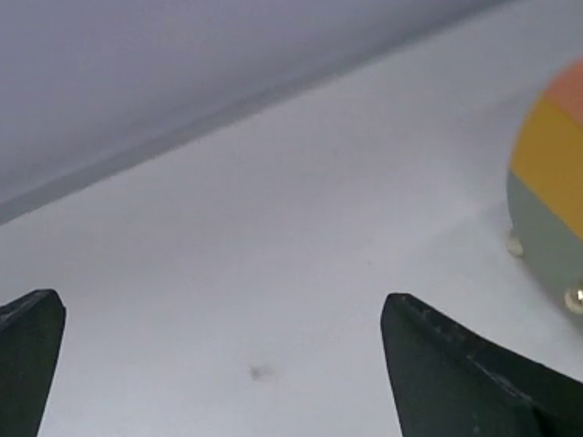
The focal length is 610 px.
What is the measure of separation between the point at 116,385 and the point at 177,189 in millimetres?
210

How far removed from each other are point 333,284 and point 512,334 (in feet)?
0.512

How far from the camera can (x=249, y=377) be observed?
1.631 ft

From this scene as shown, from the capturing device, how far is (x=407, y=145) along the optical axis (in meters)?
0.644

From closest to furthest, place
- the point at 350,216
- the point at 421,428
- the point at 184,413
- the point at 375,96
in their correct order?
the point at 421,428 < the point at 184,413 < the point at 350,216 < the point at 375,96

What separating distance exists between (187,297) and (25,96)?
0.779 ft

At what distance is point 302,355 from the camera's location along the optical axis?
0.509 m

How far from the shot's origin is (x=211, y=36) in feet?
1.948

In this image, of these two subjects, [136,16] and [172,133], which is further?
[172,133]

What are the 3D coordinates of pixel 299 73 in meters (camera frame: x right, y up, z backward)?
(0.008, 0.163, -0.688)

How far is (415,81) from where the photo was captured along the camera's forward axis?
0.701 metres

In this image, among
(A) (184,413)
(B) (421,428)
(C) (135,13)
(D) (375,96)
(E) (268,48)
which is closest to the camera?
(B) (421,428)

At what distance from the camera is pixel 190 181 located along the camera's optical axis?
618 millimetres

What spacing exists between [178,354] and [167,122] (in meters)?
0.260

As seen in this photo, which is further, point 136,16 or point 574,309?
point 136,16

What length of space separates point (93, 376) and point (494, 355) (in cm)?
45.6

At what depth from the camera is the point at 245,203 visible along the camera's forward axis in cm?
60.1

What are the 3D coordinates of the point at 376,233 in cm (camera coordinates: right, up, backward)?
(7.9, -1.5, -58.0)

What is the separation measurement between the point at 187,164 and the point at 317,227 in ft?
0.510

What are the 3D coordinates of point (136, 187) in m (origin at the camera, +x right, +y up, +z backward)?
(-0.160, 0.032, -0.614)

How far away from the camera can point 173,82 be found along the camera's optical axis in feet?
2.006

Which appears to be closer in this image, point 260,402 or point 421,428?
point 421,428

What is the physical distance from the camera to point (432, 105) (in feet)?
2.223
